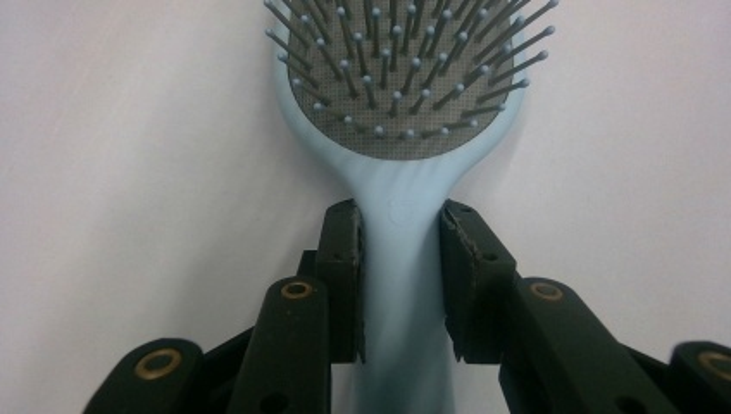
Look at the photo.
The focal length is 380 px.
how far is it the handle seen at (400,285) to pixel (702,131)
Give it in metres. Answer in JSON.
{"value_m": 0.112}
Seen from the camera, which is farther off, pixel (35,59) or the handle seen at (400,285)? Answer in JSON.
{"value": "pixel (35,59)"}
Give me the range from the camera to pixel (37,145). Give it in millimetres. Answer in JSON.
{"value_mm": 124}
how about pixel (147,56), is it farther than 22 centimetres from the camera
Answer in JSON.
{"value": false}
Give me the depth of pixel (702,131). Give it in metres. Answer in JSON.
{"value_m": 0.116}
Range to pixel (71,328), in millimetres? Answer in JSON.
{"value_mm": 113}
